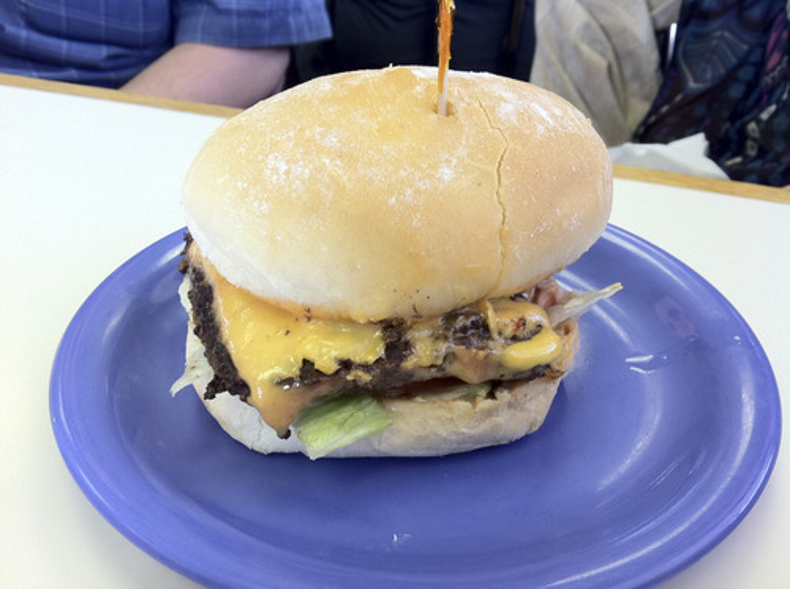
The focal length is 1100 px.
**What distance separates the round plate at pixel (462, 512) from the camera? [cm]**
approx. 31.8 centimeters

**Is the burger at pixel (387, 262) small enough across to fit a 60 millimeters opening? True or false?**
false

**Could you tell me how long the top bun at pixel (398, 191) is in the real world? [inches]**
approx. 4.8 inches

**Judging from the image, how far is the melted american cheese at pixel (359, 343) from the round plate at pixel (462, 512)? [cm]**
approx. 5.8 centimeters

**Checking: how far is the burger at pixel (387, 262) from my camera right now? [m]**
approx. 0.308 meters

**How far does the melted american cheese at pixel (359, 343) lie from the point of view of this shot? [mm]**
approx. 314 millimeters

